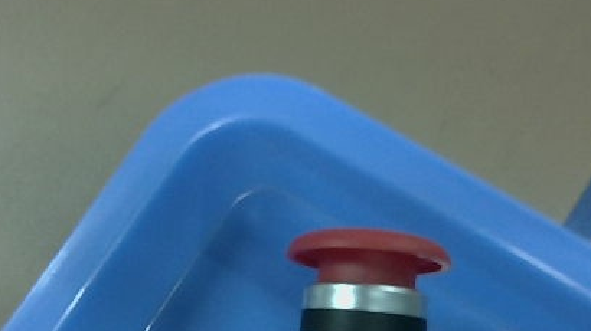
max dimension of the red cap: 35 mm
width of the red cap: 11 mm
